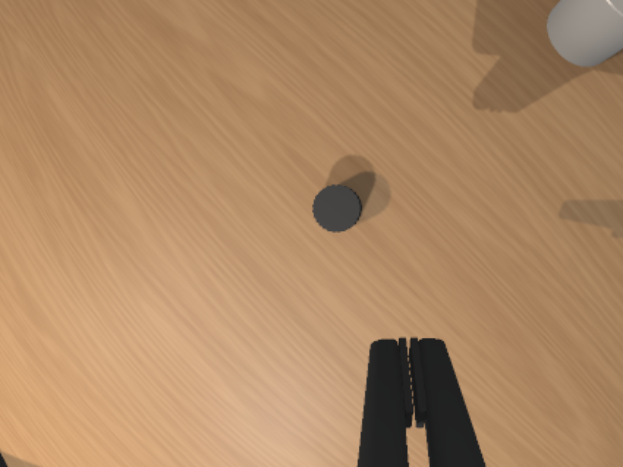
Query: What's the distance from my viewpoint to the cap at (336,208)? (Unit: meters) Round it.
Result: 0.17
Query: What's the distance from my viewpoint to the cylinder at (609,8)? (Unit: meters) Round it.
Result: 0.11
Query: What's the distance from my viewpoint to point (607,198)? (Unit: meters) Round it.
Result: 0.16
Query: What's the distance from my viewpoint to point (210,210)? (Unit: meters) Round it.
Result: 0.19
